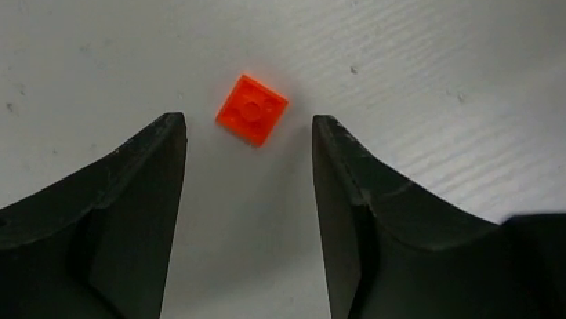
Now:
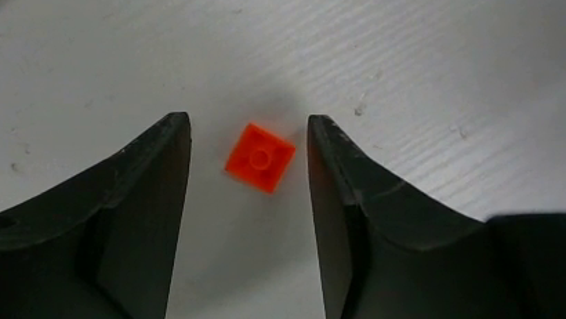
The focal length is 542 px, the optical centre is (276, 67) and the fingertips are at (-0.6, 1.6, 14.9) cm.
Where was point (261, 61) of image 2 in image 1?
[258, 13]
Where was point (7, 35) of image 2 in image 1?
out of view
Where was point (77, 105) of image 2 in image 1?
[74, 49]
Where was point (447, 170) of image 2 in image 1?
[443, 134]
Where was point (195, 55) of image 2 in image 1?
[192, 4]
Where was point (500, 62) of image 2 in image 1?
[503, 27]
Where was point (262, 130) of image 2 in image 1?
[255, 81]
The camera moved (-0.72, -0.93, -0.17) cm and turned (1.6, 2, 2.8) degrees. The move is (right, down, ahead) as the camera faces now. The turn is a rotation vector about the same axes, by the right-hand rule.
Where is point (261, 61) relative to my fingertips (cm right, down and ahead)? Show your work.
Same point in image 1: (258, 13)
Lens distortion: small
With the camera's turn undone = (258, 13) rotated by (-1.6, -2, -2.8) degrees = (237, 30)
Disparity in y = 30 - 61 = -31 px
Pixels from centre = 30 - 67 = -37 px
Depth = (focal length * move down - pixels from centre * move ahead) / disparity = (542 * (-0.93) - (-37) * (-0.17)) / (-31) = (-504.06 - 6.29) / (-31) = -510.35 / (-31) = 16.5 cm
Right of the camera = (x - centre x) * depth / focal length = (261 - 276) * 16.5 / 542 = -0.5 cm
Down from the camera = (y - centre y) * depth / focal length = (61 - 67) * 16.5 / 542 = -0.2 cm
From the fingertips = (right, down, depth) - fingertips = (-0.5, -0.2, 16.5) - (-0.6, 1.6, 14.9) = (0.1, -1.8, 1.6) cm
If I closed now, would that point be between the fingertips? no
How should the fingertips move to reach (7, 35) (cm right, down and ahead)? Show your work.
Same point in image 1: out of view, so can't triangulate
Estimated depth ~ 15.9 cm
Right of the camera = (x - centre x) * depth / focal length = (7 - 276) * 15.9 / 542 = -7.9 cm
Down from the camera = (y - centre y) * depth / focal length = (35 - 67) * 15.9 / 542 = -0.9 cm
From the fingertips = (right, down, depth) - fingertips = (-7.9, -0.9, 15.9) - (-0.6, 1.6, 14.9) = (-7.3, -2.5, 1.0) cm
If I closed now, would that point be between the fingertips? no
